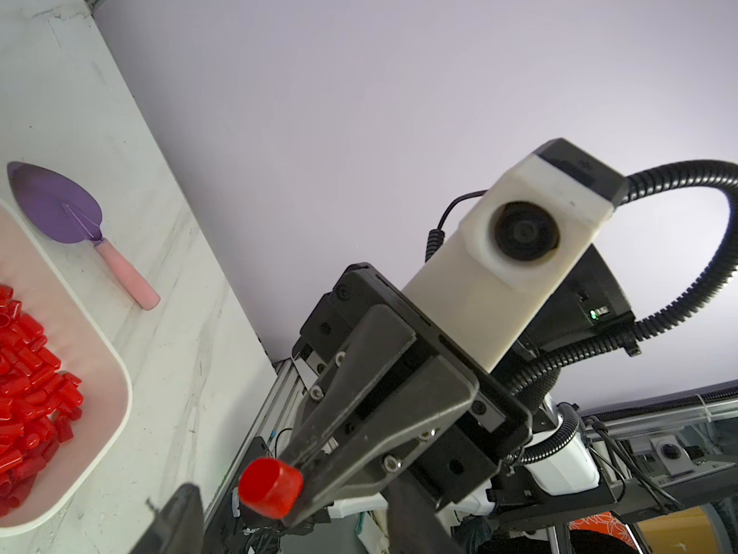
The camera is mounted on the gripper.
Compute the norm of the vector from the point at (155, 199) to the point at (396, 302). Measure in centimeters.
53.5 centimeters
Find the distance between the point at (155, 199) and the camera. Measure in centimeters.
55.9 centimeters
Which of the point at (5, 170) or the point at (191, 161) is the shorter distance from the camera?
the point at (5, 170)
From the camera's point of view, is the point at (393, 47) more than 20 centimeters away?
yes
